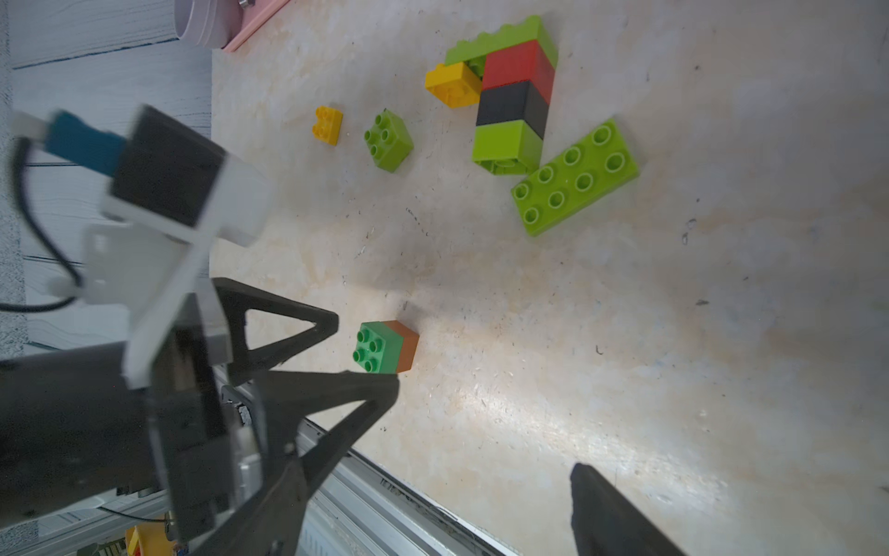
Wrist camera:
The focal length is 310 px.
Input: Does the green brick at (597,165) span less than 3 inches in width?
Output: Yes.
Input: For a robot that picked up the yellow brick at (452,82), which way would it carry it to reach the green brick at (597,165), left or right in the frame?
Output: Right.
